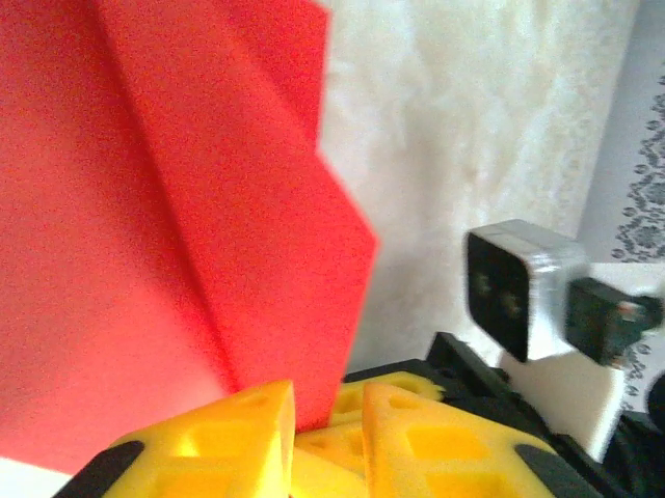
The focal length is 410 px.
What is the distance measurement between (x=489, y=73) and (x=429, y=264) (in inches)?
4.41

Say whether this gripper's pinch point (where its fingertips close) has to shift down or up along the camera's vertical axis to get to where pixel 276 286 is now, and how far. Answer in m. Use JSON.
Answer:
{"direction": "up", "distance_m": 0.025}

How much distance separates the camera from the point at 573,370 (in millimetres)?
143

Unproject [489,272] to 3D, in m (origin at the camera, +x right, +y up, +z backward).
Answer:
(0.060, -0.007, -0.149)

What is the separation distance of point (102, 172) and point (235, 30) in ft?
0.158

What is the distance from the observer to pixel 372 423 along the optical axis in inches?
2.99

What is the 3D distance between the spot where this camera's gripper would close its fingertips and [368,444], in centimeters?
1.5

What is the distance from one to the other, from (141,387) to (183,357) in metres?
0.013

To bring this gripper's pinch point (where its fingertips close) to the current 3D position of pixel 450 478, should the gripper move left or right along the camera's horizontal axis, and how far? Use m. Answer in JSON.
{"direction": "right", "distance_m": 0.017}

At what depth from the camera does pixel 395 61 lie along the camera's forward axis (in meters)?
0.159

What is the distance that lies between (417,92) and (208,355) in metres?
0.135

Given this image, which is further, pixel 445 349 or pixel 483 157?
pixel 483 157

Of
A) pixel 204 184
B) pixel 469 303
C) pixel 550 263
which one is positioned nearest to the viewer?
pixel 204 184

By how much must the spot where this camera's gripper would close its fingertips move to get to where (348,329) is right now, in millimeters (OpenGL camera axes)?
(6, 11, -30)

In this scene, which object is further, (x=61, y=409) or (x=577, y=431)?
(x=577, y=431)

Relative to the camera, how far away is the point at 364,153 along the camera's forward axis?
157 mm

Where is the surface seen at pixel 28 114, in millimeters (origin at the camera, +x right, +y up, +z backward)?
(-57, 26, -77)

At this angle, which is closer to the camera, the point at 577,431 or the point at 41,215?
the point at 41,215

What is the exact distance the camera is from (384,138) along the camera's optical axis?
6.49 inches

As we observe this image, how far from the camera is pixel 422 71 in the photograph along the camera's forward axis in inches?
6.86

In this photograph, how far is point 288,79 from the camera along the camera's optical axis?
0.118 m

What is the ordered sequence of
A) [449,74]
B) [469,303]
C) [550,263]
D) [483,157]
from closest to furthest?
1. [550,263]
2. [469,303]
3. [449,74]
4. [483,157]

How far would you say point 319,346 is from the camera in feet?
0.410

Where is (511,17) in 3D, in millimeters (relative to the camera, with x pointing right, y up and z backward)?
(106, 134, -230)

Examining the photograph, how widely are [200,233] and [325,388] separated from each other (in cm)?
6.6

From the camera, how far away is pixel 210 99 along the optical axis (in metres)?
0.092

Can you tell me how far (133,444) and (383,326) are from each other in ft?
0.482
